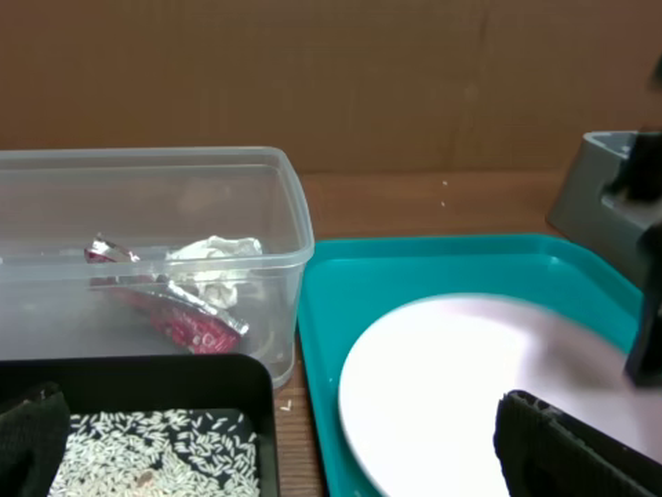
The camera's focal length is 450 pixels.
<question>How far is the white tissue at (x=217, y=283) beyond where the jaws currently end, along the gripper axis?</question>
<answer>14.7 centimeters or so.</answer>
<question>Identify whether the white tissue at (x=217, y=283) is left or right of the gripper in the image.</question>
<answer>Left.</answer>
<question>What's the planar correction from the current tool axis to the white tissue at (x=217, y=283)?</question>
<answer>You'd move 3.7 centimeters to the left and 5.6 centimeters down.</answer>
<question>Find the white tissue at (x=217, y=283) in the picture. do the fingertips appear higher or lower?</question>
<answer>The fingertips are lower in the picture.</answer>
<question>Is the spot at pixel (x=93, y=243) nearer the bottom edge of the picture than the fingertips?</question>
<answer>No.</answer>
